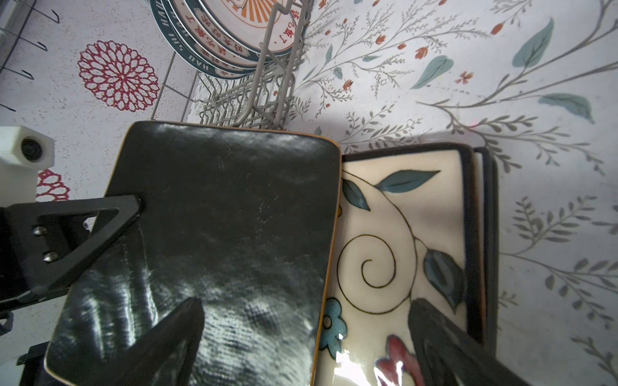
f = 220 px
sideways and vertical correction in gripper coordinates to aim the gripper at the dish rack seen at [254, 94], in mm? left by 45 mm, then up by 70 mm
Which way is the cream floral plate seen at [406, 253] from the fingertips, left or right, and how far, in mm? right by 62 mm
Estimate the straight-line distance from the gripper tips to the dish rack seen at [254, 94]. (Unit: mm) 173 mm
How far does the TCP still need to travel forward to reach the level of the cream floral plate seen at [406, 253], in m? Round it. 0.04 m
